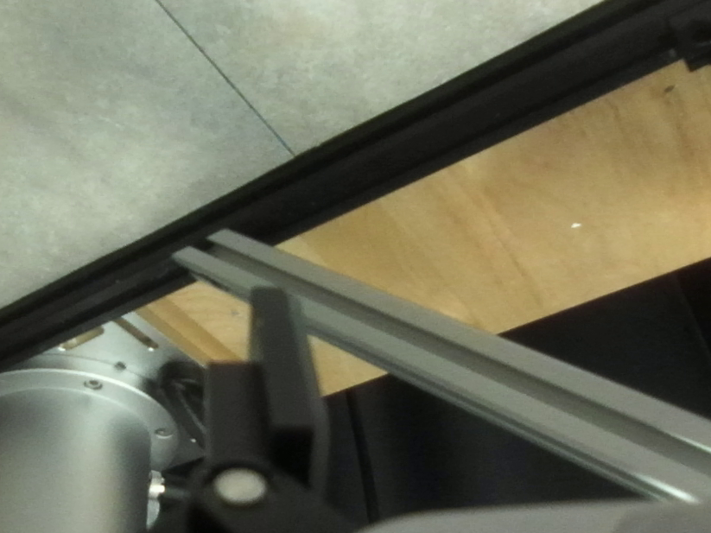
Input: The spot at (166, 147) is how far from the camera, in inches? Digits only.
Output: 13.7
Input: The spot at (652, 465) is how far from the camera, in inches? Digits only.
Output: 9.3
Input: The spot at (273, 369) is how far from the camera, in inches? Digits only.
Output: 5.0
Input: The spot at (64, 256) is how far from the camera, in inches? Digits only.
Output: 15.2
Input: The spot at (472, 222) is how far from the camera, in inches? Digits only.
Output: 15.4
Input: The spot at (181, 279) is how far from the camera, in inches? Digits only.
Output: 14.8
